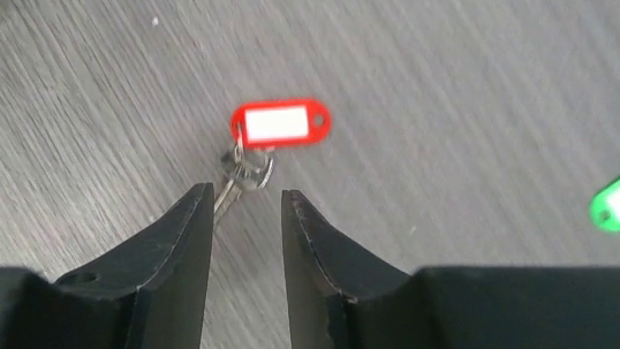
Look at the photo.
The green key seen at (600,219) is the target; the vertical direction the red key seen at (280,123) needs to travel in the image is down.
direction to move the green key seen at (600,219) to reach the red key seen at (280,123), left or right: left
